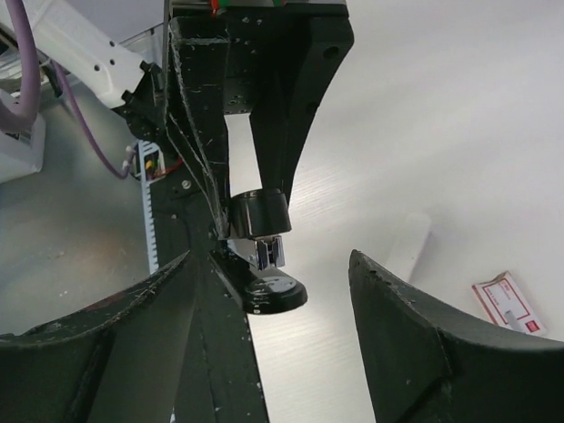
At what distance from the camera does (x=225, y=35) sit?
0.139 meters

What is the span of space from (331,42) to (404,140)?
1.170ft

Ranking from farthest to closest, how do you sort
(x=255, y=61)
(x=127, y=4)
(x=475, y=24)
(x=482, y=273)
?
(x=127, y=4) > (x=475, y=24) > (x=482, y=273) > (x=255, y=61)

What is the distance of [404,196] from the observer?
1.479 feet

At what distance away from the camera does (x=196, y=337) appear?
1.502ft

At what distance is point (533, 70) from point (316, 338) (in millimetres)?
444

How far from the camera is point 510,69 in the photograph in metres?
0.470

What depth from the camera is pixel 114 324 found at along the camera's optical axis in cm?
7.6

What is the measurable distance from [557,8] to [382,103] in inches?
10.37

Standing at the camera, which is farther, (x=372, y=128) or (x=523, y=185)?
(x=372, y=128)

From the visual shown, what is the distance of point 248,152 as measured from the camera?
545 millimetres

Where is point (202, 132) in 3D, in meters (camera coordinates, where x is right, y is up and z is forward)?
(-0.037, 0.037, 0.168)

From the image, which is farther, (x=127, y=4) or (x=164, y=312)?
(x=127, y=4)

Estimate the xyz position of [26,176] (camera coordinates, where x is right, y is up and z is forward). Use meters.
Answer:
(-0.482, 0.067, 0.666)

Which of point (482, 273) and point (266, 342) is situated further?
point (266, 342)

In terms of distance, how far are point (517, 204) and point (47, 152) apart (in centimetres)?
77.5

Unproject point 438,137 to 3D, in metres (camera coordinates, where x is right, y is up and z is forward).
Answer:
(0.206, 0.097, 0.465)

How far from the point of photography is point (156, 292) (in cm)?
9.8

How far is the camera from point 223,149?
0.583 ft

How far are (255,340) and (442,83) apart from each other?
16.81 inches

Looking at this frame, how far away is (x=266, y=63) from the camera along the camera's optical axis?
177 millimetres

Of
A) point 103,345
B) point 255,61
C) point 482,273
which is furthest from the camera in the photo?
point 482,273
